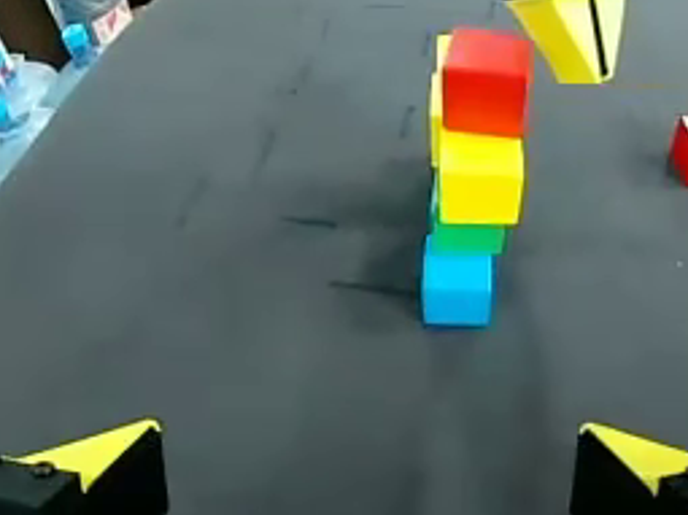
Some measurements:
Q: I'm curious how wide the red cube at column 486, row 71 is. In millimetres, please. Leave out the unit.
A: 30
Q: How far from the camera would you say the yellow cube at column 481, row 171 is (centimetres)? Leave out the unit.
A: 20.2
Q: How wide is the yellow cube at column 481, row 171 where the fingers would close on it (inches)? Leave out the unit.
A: 1.2
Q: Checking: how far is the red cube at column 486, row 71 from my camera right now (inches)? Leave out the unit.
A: 7.5
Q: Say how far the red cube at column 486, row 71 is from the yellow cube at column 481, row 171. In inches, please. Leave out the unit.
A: 1.4
